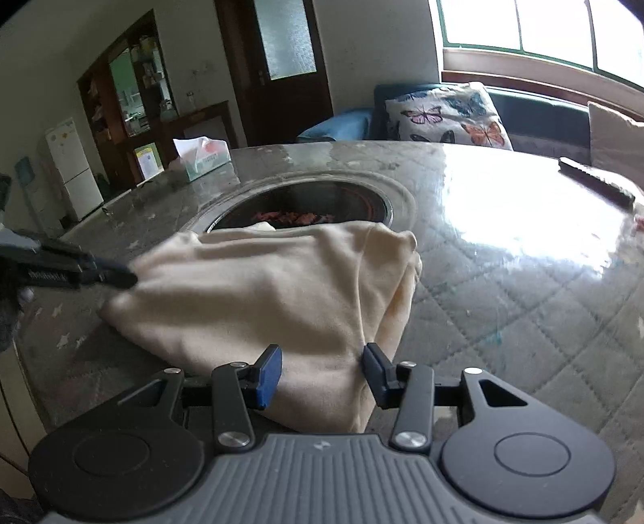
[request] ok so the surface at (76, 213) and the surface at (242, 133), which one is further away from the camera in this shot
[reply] The surface at (76, 213).
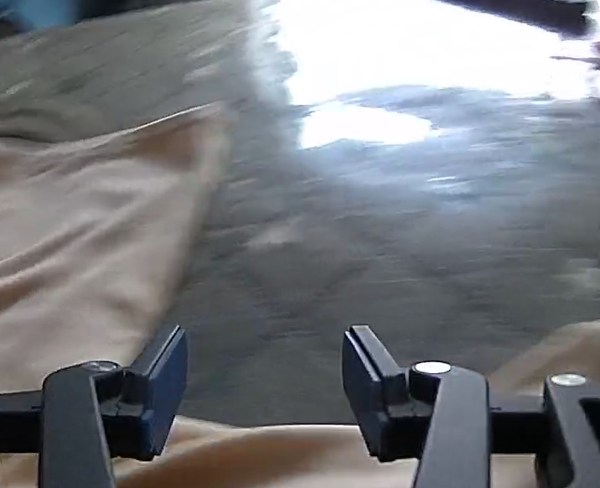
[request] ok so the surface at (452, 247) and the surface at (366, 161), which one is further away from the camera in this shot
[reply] The surface at (366, 161).
